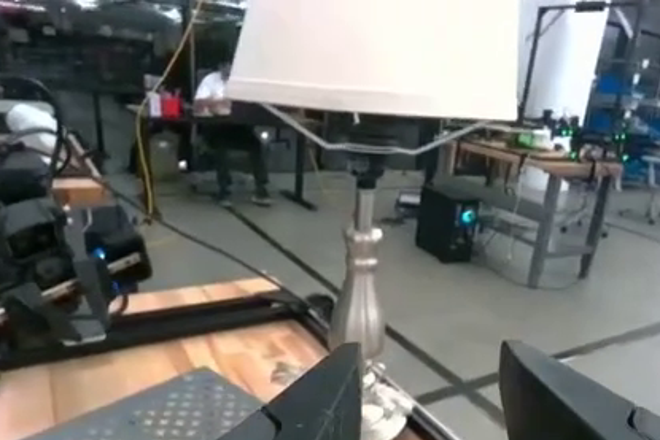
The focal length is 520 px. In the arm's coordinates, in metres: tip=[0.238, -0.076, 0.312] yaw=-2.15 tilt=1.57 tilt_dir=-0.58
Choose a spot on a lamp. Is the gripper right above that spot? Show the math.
Lamp: pixel (363, 302)
Spot straight below the gripper: below the picture
Offset right in the picture ≈ -0.031 m
Offset up in the picture ≈ 0.389 m
Picture right, in the arm's axes = (cos(yaw), sin(yaw)) = (cos(-2.15), sin(-2.15)) = (-0.547, -0.837)
Picture up, in the arm's axes = (-sin(yaw), cos(yaw)) = (0.837, -0.547)
Move = offset right * picture right + offset up * picture up = -0.031 * (-0.547, -0.837) + 0.389 * (0.837, -0.547) = (0.343, -0.187) m
Target = tip + move = (0.238, -0.076) + (0.343, -0.187) = (0.581, -0.263) m
Distance to move = sqrt(0.343^2 + (-0.187)^2) = 0.391 m
Lined up (within 0.02 m)? 0.391 >= 0.02, so no
